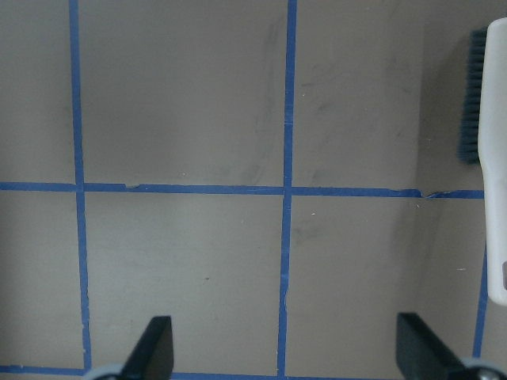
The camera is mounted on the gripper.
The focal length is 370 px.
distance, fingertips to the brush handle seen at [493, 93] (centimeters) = 33
